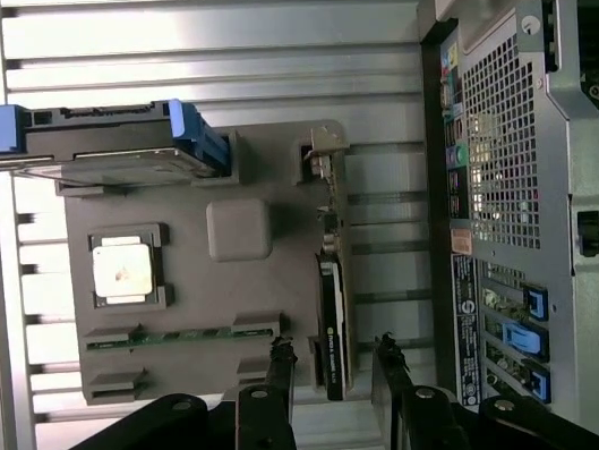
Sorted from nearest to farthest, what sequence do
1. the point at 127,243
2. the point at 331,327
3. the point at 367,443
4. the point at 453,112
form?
the point at 331,327
the point at 453,112
the point at 127,243
the point at 367,443

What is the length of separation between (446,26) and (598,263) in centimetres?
19.4

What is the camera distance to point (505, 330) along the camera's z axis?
0.24 meters

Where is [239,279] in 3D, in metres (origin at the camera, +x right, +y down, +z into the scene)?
(-0.047, 0.043, 0.352)

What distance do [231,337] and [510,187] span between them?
0.696 feet

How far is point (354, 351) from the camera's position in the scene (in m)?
0.33

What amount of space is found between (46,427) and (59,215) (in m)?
0.17

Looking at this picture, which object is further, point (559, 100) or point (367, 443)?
point (367, 443)

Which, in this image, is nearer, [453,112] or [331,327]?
[331,327]

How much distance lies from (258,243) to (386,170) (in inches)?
7.00

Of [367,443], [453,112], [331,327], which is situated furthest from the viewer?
[367,443]

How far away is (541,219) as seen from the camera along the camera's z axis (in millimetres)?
210

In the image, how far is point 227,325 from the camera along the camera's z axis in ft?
1.16

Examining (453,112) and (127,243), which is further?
(127,243)

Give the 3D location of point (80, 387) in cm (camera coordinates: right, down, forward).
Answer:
(-17.6, 13.0, 36.1)

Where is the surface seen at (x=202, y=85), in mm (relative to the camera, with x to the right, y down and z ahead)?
(-76, -110, 352)

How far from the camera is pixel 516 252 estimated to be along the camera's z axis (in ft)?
0.78

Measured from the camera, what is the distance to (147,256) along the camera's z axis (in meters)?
0.34

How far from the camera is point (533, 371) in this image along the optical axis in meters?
0.22

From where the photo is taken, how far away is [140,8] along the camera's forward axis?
350 millimetres

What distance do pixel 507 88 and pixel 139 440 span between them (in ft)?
0.78

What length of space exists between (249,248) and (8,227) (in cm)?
25.3

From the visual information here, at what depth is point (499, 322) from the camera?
29.4 cm
